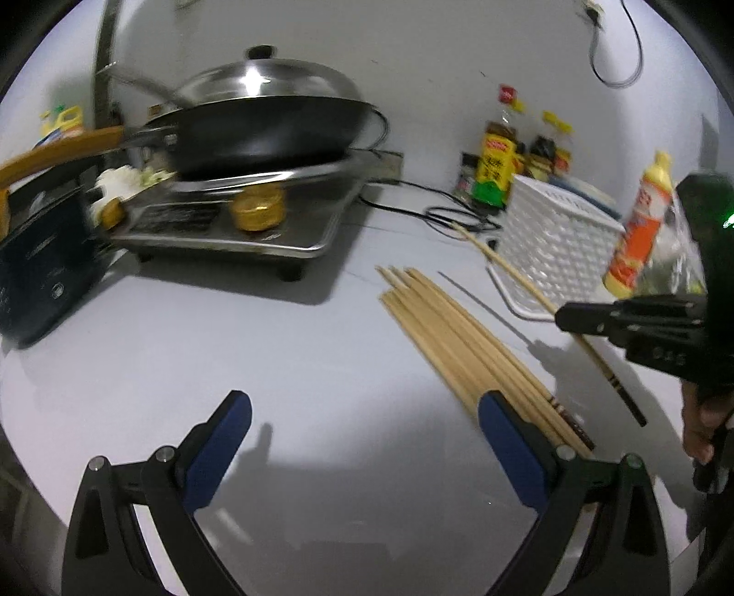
The surface at (369, 402): less than 38 centimetres from camera? Answer: Yes.
Between the surface at (369, 402) and the surface at (283, 128), how far is it? [cm] Round it. Answer: Measured in 3D, the distance from the surface at (283, 128) to the surface at (369, 402) is 25 centimetres.
Between the surface at (520, 129) and the surface at (403, 176), what's the distance? [cm] Round it. Answer: The distance of the surface at (520, 129) from the surface at (403, 176) is about 30 centimetres.
Please give distance of the surface at (360, 204) from the surface at (504, 111). [cm] Round it. Answer: Measured point to point, the surface at (360, 204) and the surface at (504, 111) are 33 centimetres apart.
What's the range from the camera to the surface at (283, 128)? [cm] Round it. Answer: From where the picture was taken, the surface at (283, 128) is about 22 centimetres away.
Which one is farther, camera-wise: the surface at (403, 176) or the surface at (504, 111)? Answer: Of the surface at (403, 176) and the surface at (504, 111), the camera is farther from the surface at (403, 176).
In this picture, how far from the camera is the surface at (360, 204)? [cm] Round it. Answer: From the viewpoint of this photo, the surface at (360, 204) is 45 centimetres away.
